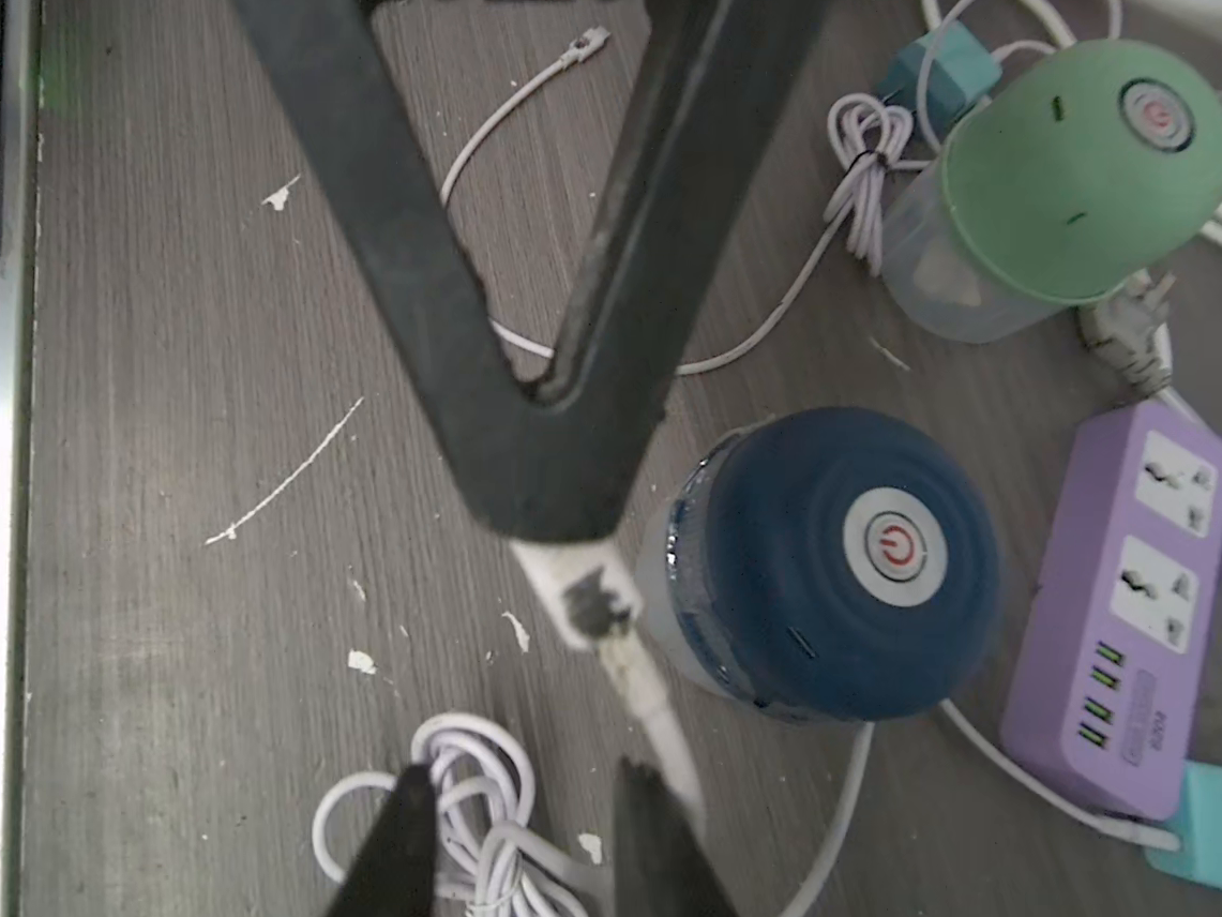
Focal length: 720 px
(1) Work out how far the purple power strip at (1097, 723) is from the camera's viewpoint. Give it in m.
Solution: 0.269 metres
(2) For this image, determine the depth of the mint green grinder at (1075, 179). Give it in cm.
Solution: 25.4 centimetres
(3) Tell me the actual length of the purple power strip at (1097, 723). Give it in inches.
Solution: 6.3 inches
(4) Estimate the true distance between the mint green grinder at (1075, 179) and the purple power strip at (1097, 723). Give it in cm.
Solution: 18.7 centimetres
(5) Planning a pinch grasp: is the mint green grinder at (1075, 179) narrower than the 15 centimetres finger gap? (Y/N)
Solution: Y
